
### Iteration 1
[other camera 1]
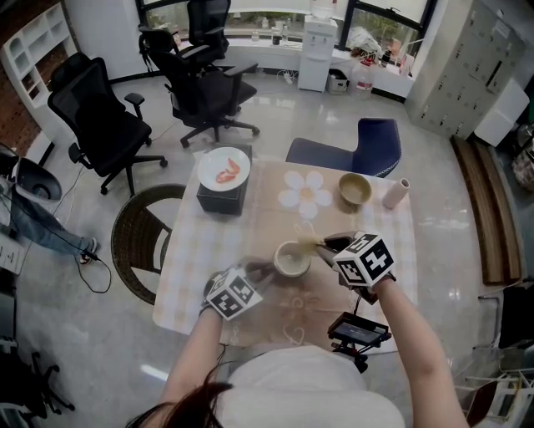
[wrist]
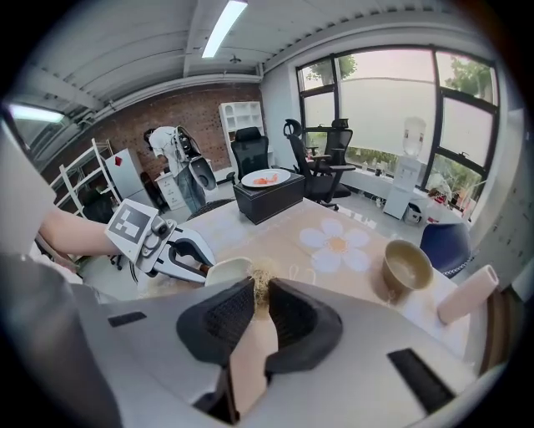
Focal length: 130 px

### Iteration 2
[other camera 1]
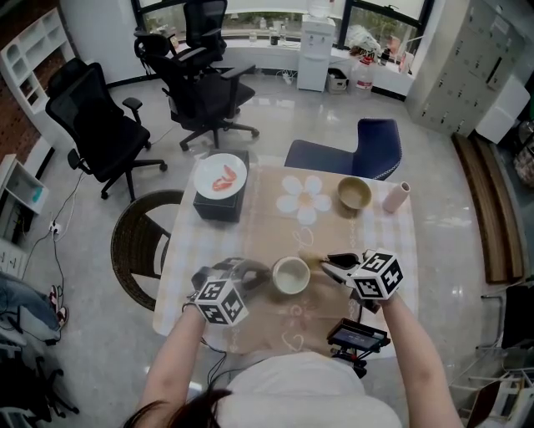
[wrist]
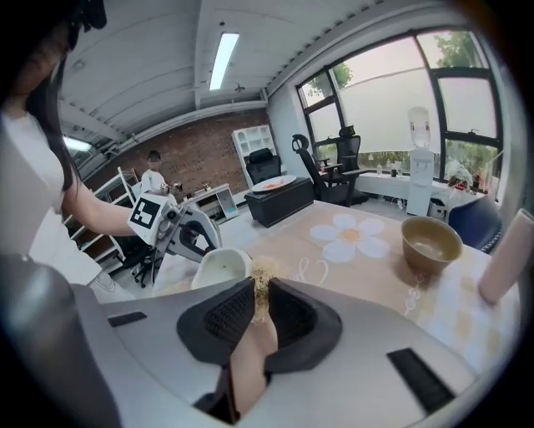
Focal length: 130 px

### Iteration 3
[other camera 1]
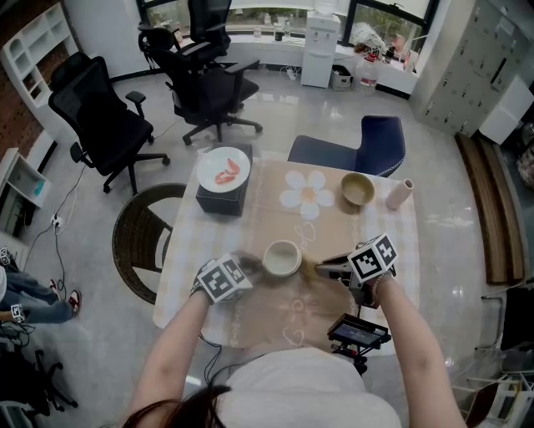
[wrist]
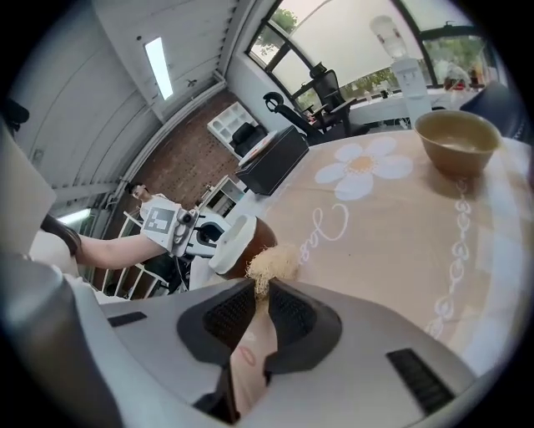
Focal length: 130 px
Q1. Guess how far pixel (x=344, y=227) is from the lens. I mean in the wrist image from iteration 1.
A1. About 0.31 metres

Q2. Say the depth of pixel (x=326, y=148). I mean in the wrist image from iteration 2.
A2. About 2.54 metres

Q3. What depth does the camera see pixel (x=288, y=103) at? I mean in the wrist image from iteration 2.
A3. About 2.31 metres

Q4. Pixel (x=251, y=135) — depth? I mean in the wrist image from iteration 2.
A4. About 2.88 metres

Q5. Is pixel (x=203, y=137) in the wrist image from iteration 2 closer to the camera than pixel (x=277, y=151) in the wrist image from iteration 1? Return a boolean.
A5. True

